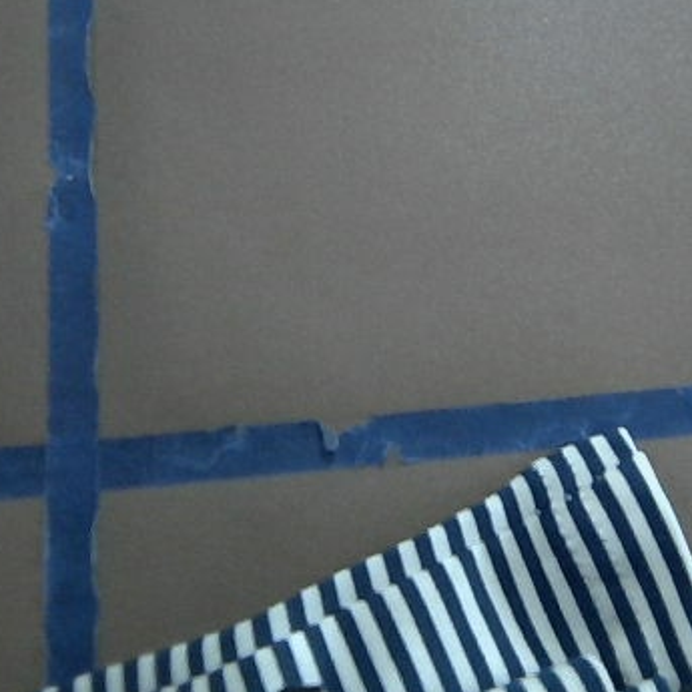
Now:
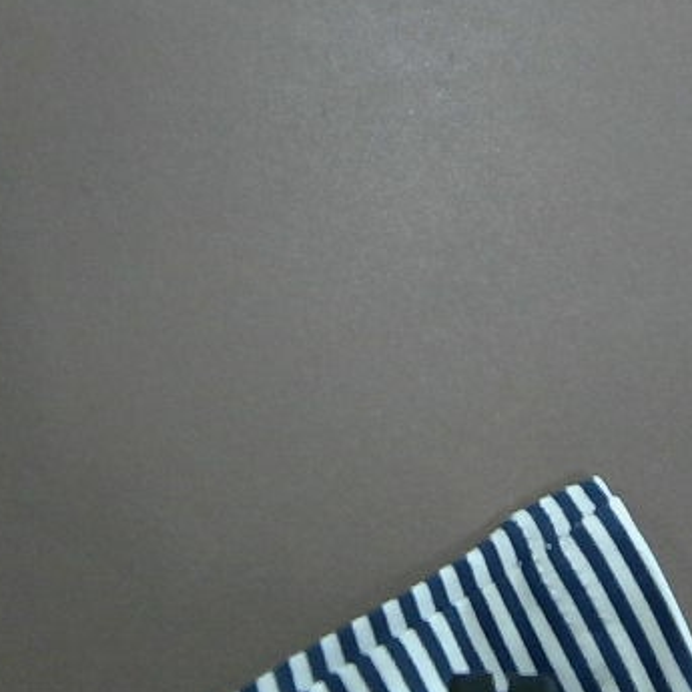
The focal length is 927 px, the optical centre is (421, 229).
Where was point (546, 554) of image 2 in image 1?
moved
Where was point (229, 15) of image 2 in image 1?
out of view
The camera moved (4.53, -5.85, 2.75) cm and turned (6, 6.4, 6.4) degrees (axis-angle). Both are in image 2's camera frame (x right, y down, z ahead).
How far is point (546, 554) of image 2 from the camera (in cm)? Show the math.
Same point in image 1: it moved, so can't triangulate
Depth by eye ≈ 18.7 cm
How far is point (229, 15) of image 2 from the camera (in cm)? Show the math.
Same point in image 1: out of view, so can't triangulate
Depth by eye ≈ 22.8 cm
